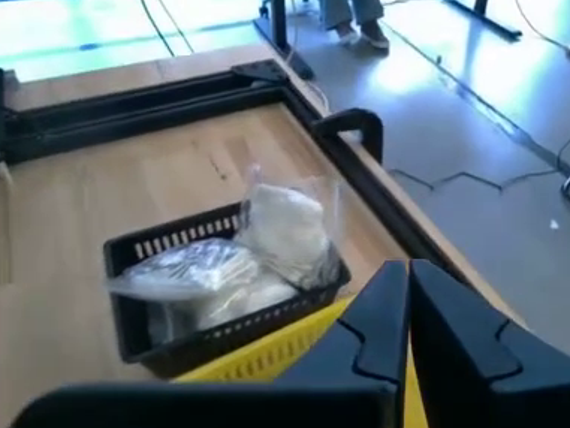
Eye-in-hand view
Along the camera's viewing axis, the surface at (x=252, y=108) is 61.6 centimetres out.
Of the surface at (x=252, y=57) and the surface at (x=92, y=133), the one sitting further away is the surface at (x=252, y=57).
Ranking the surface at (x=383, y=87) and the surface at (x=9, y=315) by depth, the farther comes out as the surface at (x=383, y=87).
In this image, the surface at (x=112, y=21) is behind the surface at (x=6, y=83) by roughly 228.2 centimetres.
